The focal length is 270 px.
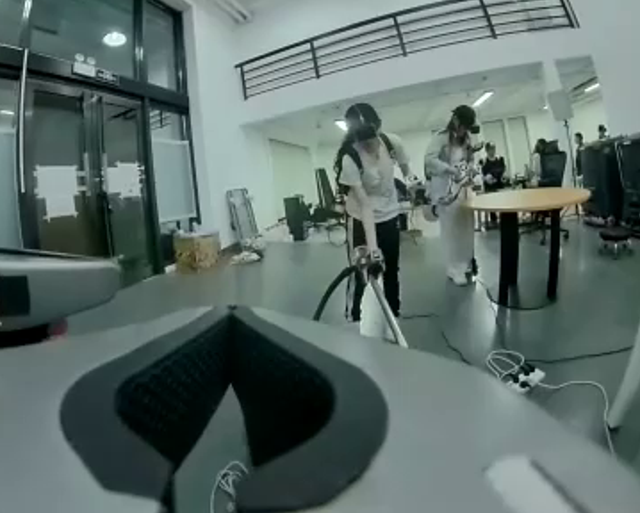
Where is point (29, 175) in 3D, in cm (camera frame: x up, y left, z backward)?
(56.9, 267.1, -151.2)

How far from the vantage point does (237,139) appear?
441.6 cm

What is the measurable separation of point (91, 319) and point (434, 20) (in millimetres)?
6069

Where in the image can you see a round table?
(532, 205)

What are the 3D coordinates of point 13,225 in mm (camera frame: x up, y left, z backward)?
(55, 2736, -1483)

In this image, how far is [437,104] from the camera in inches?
199.45

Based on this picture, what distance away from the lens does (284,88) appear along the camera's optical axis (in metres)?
4.11

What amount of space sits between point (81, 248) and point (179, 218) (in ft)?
5.18

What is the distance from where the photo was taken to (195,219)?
12.913 ft

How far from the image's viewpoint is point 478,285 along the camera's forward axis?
249.2 centimetres

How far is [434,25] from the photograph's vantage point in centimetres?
333.4

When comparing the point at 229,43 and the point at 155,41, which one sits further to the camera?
the point at 229,43

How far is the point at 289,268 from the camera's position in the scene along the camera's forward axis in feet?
11.60

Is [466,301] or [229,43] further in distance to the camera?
[229,43]

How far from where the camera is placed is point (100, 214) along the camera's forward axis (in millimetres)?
2366

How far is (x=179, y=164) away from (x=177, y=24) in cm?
260.9

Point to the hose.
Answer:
(332, 285)

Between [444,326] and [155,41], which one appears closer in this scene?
[444,326]

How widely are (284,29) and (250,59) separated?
2.920 feet
